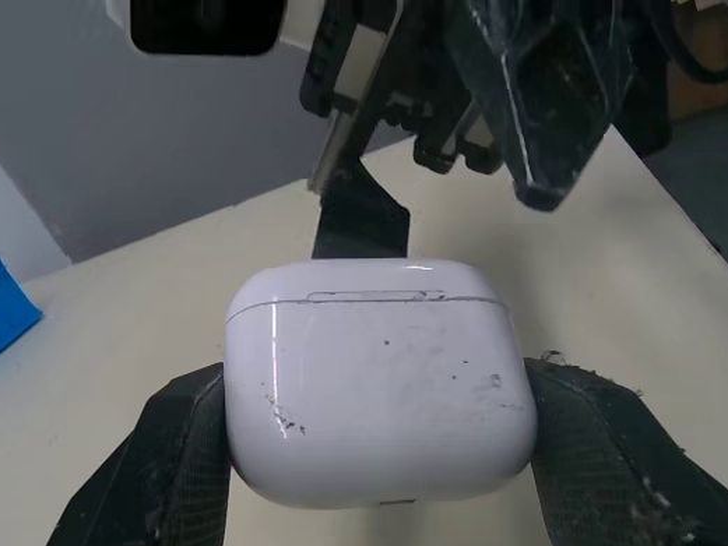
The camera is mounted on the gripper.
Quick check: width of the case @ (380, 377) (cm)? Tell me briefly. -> For the case @ (380, 377), the width is 4.8 cm.
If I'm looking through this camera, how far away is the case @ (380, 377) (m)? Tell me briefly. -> From the lens, the case @ (380, 377) is about 0.084 m away.
